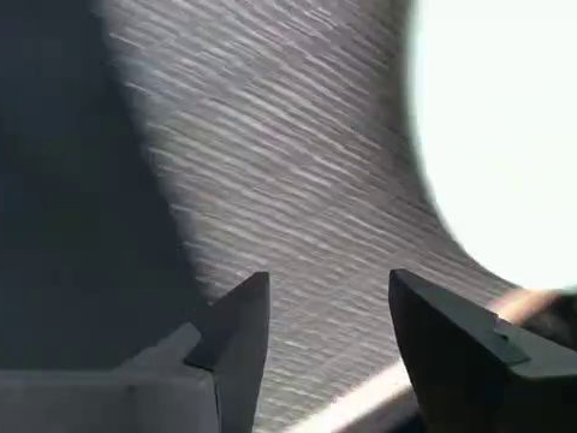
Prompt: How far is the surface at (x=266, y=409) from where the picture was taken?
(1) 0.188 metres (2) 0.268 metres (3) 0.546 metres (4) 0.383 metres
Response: 1

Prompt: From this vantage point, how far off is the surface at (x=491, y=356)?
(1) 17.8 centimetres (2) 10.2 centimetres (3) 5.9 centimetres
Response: 3

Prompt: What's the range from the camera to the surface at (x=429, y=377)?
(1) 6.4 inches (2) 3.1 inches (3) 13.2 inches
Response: 2

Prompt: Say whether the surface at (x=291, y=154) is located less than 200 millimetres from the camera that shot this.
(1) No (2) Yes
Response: 2

